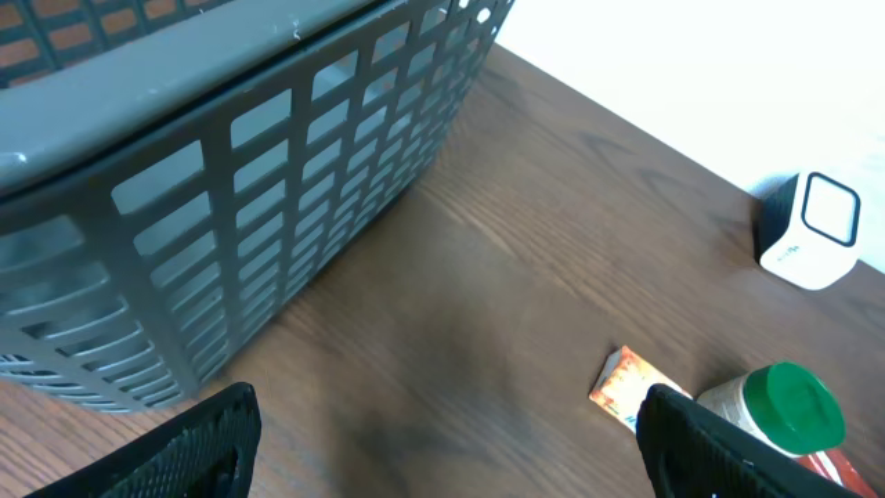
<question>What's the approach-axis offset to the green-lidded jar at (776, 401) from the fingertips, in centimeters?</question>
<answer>~17.5 centimeters</answer>
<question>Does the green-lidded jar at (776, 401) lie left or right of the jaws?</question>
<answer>Right</answer>
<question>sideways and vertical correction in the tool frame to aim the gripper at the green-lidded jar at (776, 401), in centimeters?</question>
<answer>24.4 centimeters to the right; 17.3 centimeters down</answer>
